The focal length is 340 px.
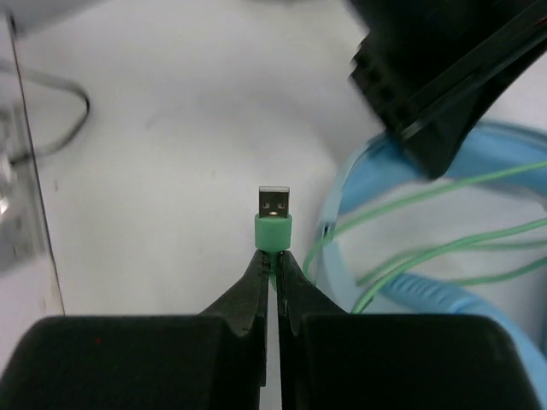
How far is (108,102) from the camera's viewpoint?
1.157 ft

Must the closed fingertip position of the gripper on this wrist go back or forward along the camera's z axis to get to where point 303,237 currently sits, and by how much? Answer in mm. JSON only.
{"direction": "forward", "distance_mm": 99}

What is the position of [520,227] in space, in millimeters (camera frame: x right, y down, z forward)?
(165, 13, 224)

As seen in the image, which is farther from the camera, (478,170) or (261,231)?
(478,170)

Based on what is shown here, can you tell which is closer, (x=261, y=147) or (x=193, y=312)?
(x=193, y=312)

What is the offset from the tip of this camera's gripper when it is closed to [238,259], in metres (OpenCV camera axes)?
(-0.025, 0.014, 0.098)

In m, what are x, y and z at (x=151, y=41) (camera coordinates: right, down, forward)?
(-0.145, -0.196, 0.393)

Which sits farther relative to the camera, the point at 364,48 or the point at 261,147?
the point at 261,147

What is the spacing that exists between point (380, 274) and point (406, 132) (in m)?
0.096

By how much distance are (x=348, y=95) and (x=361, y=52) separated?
0.366 ft

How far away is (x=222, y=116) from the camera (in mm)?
318

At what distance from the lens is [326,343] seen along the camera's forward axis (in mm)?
33

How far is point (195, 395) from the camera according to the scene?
0.030 metres

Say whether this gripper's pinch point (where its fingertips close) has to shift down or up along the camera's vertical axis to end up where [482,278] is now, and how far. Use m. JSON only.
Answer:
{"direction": "down", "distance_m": 0.022}

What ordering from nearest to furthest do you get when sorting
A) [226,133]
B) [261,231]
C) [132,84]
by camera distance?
[261,231] → [226,133] → [132,84]

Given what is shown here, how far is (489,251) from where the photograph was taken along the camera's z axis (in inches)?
8.74

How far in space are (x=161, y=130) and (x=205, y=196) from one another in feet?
0.305

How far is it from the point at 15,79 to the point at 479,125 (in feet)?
1.553

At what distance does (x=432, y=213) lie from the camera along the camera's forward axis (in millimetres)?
240

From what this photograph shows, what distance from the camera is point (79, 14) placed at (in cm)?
44.3

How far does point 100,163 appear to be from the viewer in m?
0.313

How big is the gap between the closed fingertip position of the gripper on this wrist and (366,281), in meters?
0.102

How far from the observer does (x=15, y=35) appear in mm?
440

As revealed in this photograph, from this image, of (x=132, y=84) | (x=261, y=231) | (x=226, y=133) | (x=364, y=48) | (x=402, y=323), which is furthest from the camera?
(x=132, y=84)

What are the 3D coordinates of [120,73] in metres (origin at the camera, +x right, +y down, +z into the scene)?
(-0.171, -0.149, 0.372)

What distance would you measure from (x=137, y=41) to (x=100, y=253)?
269mm

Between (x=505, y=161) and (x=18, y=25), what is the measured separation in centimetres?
59.1
